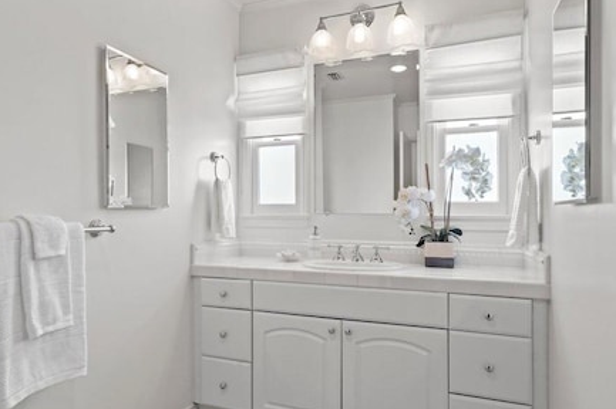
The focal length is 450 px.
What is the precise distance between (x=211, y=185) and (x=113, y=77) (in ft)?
3.03

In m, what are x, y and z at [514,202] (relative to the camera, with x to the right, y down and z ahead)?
(0.99, -0.01, 2.26)

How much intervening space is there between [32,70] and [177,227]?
40.4 inches

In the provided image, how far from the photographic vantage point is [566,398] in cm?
151

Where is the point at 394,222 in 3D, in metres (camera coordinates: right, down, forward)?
(0.50, 0.11, 2.66)

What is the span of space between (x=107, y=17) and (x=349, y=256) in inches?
67.8

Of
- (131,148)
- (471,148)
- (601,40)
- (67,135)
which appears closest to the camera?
(601,40)

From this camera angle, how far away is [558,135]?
1.50 metres

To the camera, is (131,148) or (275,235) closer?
(131,148)

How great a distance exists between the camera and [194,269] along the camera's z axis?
7.93 feet

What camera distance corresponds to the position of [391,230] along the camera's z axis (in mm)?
2662

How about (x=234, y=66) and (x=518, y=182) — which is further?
(x=234, y=66)

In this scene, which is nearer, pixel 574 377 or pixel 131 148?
pixel 574 377

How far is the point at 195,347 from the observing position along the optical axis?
7.90 feet

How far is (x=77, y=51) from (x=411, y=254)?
1895 millimetres

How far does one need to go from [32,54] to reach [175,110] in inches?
33.4

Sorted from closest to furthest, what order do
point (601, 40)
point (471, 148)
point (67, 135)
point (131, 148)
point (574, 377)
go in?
point (601, 40)
point (574, 377)
point (67, 135)
point (131, 148)
point (471, 148)

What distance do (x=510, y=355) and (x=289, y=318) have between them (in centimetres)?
98

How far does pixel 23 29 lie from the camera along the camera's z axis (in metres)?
1.50

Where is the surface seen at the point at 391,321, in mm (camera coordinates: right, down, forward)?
(376, 533, 2046)

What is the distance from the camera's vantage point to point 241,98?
9.69ft

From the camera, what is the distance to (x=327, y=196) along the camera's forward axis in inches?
110

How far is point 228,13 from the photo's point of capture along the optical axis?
2.89m
